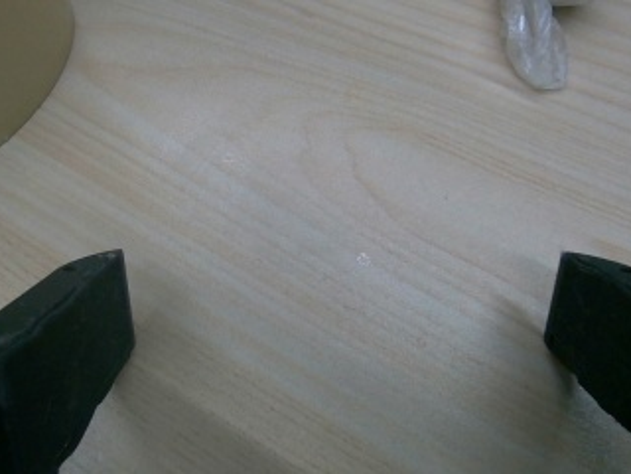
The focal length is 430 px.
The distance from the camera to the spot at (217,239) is 11 centimeters.
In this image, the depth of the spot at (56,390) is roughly 6 centimeters.
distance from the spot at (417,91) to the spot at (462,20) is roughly 4 centimeters
